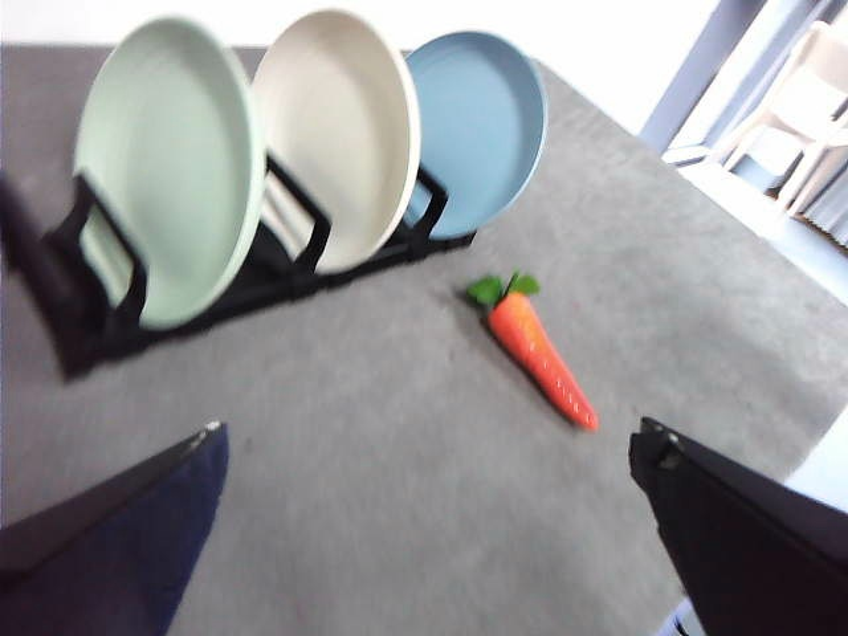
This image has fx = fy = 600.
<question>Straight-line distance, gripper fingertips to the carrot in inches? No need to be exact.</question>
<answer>~17 inches</answer>
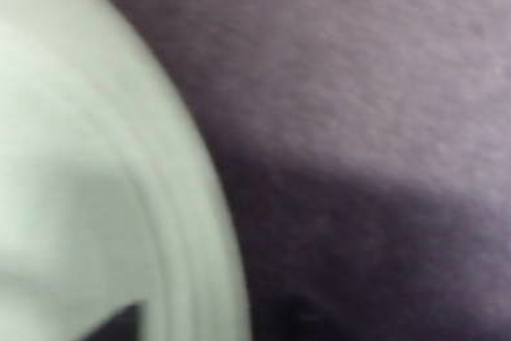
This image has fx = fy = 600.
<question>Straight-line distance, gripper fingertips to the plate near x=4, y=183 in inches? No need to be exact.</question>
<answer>~3 inches</answer>
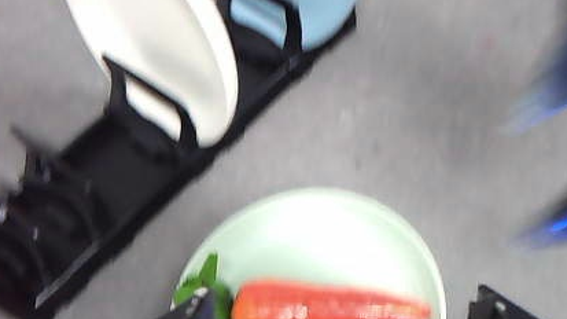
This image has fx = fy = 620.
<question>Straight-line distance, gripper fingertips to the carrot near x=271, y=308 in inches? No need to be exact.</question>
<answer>~13 inches</answer>
